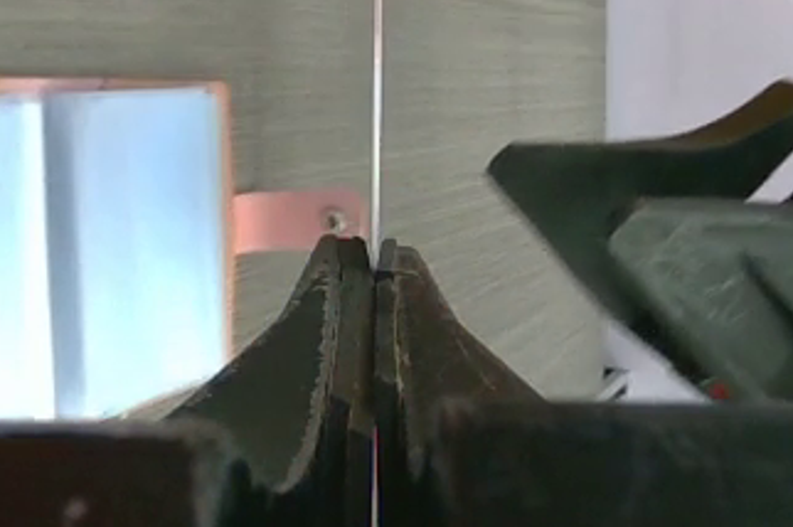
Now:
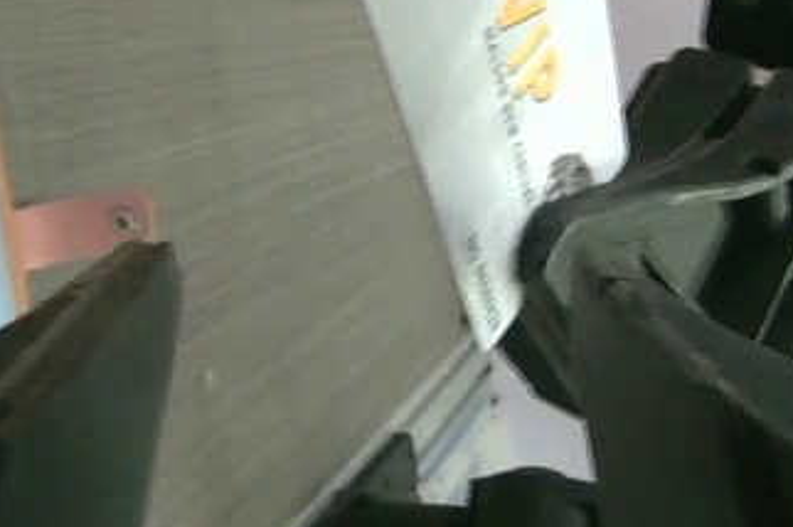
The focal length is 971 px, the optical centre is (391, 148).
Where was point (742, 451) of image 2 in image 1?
on the gripper
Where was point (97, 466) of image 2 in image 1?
on the gripper
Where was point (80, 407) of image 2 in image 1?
on the gripper
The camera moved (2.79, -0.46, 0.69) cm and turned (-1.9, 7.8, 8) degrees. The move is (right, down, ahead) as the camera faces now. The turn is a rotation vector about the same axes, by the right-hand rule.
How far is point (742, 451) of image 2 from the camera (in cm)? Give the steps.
Same point in image 1: it moves with the camera, so can't triangulate
Estimated depth ≈ 7.9 cm
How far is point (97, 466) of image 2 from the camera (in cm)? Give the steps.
Same point in image 1: it moves with the camera, so can't triangulate
Estimated depth ≈ 10.8 cm
